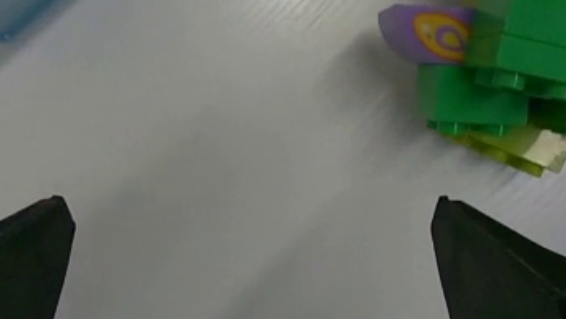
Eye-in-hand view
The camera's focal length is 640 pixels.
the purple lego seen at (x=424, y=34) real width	1.8 cm.
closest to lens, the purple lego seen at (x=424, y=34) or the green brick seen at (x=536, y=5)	The green brick.
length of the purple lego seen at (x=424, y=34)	2.9 cm.
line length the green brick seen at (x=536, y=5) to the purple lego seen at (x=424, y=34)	3.9 cm.
